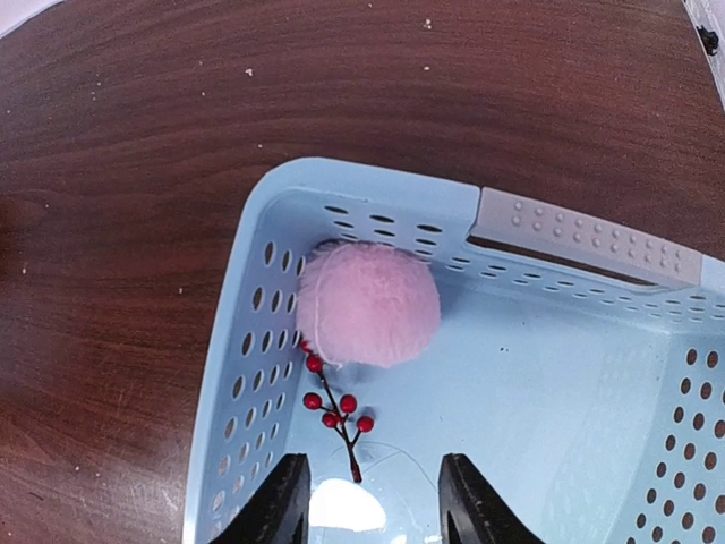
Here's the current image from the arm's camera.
If an object at the centre and the holey blue basket at (574, 379) were listed from right to left, would the holey blue basket at (574, 379) be listed before or after the centre object?
=> before
If pixels are streamed from the bottom row upward, does the red berry sprig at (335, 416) arrive after the fluffy pink ball?
=> no
